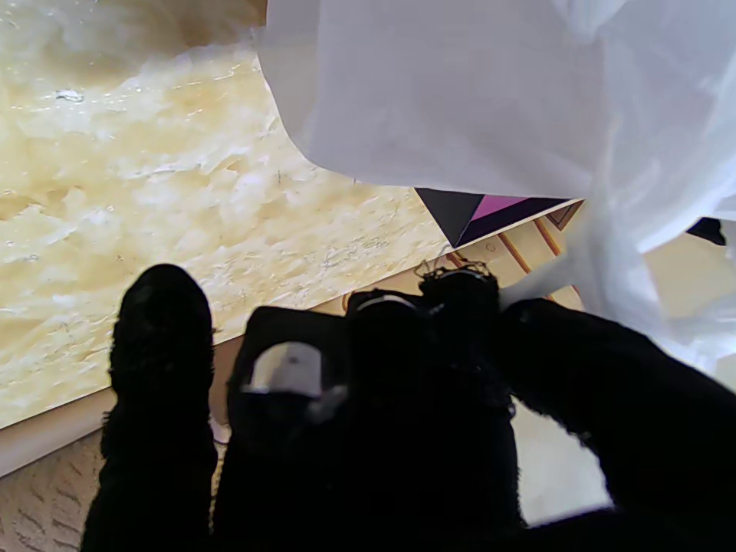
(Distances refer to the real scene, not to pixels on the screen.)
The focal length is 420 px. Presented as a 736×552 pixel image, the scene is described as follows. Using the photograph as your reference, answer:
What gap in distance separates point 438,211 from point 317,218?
0.317 ft

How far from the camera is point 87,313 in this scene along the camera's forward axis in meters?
0.312

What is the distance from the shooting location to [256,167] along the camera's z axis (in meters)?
0.261

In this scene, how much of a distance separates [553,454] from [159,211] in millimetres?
481

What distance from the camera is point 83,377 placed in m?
0.391

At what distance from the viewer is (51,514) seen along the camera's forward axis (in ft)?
1.258

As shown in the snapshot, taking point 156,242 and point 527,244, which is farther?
point 527,244

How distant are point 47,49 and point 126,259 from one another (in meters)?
0.149

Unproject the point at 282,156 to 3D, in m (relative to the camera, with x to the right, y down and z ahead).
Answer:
(-0.053, -0.075, 0.263)

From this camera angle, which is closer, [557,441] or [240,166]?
[240,166]

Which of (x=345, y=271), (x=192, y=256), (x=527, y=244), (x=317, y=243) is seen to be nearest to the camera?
(x=192, y=256)

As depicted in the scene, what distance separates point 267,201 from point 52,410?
32.8cm

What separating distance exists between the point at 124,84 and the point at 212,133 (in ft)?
0.160

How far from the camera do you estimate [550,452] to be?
19.13 inches

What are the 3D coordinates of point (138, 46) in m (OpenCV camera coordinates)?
(-0.094, -0.094, 0.172)

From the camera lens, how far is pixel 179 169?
0.236 metres

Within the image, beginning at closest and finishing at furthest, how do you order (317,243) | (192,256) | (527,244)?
(192,256), (317,243), (527,244)

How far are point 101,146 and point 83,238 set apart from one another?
7.1 cm

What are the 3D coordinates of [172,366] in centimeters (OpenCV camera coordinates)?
(-4.0, 1.9, 8.7)

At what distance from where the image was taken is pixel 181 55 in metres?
0.183

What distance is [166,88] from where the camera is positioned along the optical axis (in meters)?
0.193

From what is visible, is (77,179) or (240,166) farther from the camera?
(240,166)

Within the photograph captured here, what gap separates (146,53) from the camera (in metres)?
0.176
